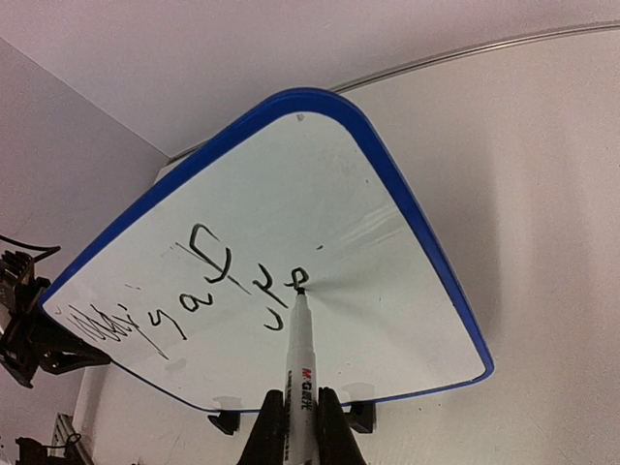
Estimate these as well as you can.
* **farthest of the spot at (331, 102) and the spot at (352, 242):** The spot at (352, 242)
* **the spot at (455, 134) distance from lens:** 31.0 cm
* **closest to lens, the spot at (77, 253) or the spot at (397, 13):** The spot at (397, 13)
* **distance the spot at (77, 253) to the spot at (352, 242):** 79.9 cm
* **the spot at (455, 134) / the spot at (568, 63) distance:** 16.6 cm
